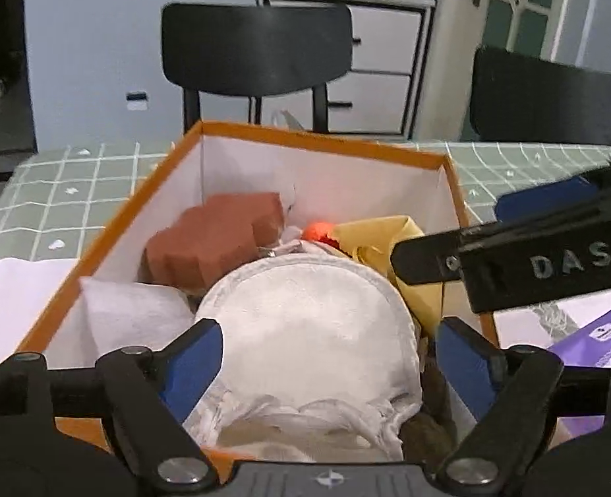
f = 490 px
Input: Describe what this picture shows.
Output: A gripper is held over an open box of assorted items, including a white fabric item, on a table with a green checked cover and dark chairs behind it.
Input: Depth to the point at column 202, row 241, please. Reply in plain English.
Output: Depth: 12.4 inches.
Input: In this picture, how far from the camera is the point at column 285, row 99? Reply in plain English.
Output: The camera is 79.0 inches from the point at column 285, row 99.
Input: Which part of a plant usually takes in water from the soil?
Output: The roots
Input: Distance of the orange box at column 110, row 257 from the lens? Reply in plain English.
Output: Around 10.6 inches.
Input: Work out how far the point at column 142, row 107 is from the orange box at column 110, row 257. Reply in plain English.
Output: Around 68.3 inches.
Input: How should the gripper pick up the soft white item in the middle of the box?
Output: Pinch a fold of its fabric gently and lift slowly so it doesn't snag on the things around it.
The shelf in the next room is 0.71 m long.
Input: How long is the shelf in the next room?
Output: The shelf in the next room is 0.71 m long.
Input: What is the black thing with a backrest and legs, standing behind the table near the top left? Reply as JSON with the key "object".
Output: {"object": "chair"}
